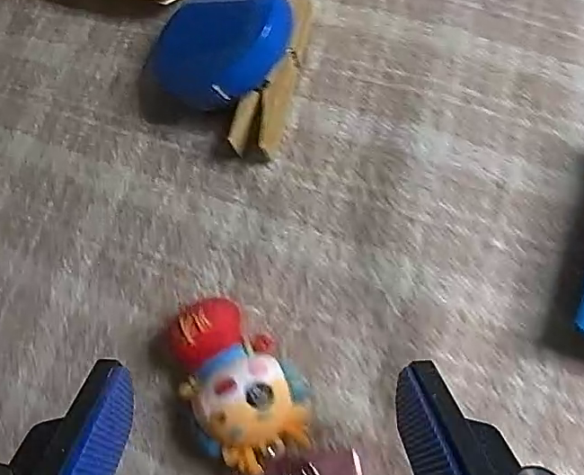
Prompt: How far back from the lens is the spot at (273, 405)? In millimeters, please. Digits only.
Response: 134

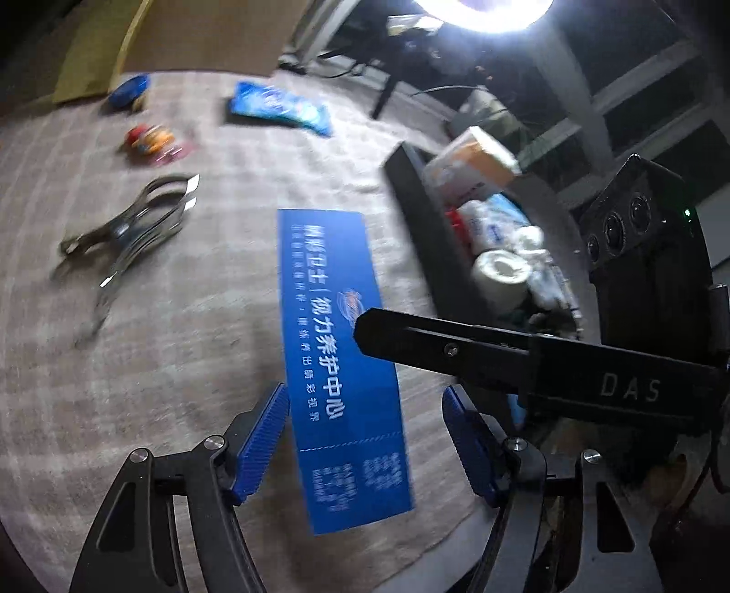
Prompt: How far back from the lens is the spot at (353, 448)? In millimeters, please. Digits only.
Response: 116

